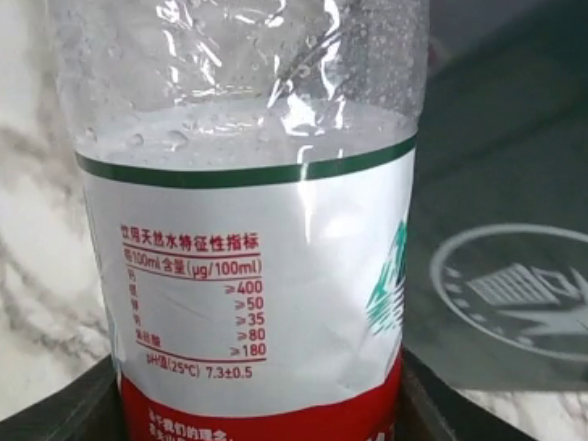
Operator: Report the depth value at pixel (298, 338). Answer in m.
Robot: 0.092 m
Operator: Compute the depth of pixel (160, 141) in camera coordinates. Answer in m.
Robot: 0.083 m
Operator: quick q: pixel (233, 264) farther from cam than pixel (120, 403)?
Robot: no
